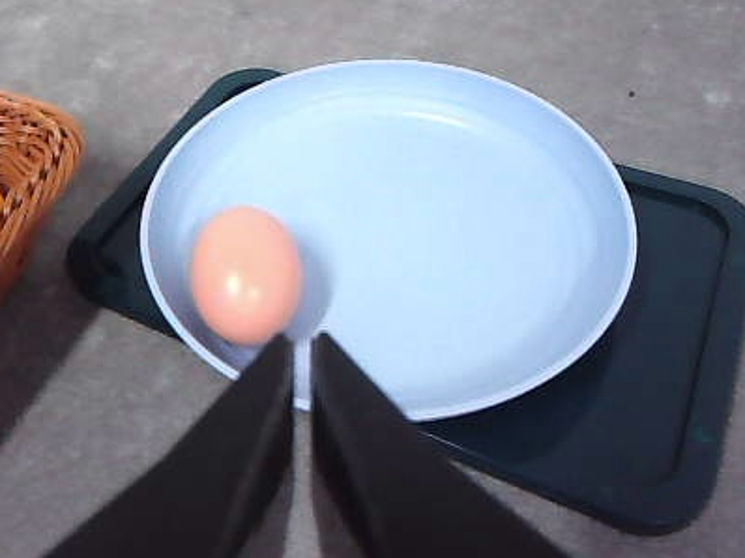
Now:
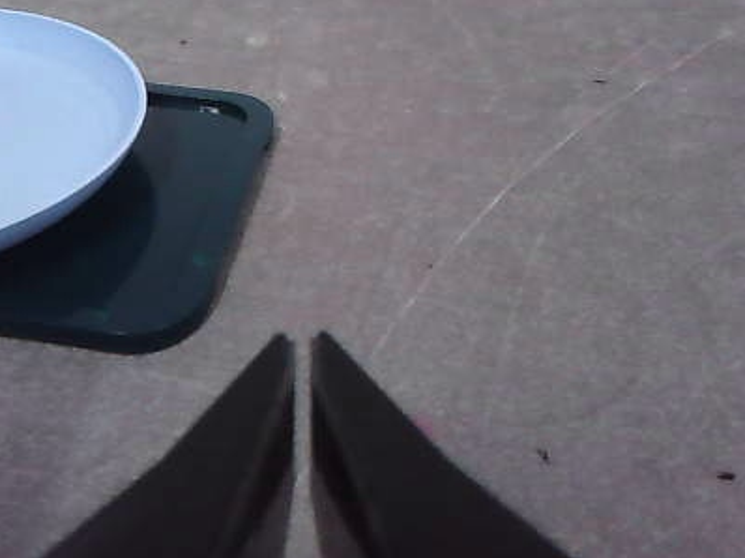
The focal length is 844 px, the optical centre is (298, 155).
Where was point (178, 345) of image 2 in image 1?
[680, 533]
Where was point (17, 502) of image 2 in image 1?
out of view
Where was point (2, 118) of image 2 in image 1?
[467, 200]
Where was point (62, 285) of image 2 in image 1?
[555, 432]
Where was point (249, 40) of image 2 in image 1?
[709, 96]
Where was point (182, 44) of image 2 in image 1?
[630, 96]
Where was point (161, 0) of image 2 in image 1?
[600, 29]
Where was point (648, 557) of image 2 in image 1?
out of view
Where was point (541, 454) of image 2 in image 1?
out of view
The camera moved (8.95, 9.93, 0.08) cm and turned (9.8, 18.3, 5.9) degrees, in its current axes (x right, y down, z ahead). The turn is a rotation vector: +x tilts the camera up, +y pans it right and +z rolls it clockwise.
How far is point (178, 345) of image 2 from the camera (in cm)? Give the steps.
In image 1: (680, 533)
Lens distortion: small
Corrected for the turn = (680, 533) rotated by (-9.8, -18.3, -5.9) degrees = (449, 646)
Disparity in y = 646 − 345 = 301 px
Pixels from centre = 646 − 155 = 491 px
Depth = (focal length × move down − pixels from centre × move ahead) / disparity = (844 × 9.93 − 491 × 0.08) / 301 = (8380.92 − 39.28) / 301 = 8341.64 / 301 = 27.7 cm
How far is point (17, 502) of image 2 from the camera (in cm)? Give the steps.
In image 1: out of view, so can't triangulate
Depth by eye ≈ 23.0 cm
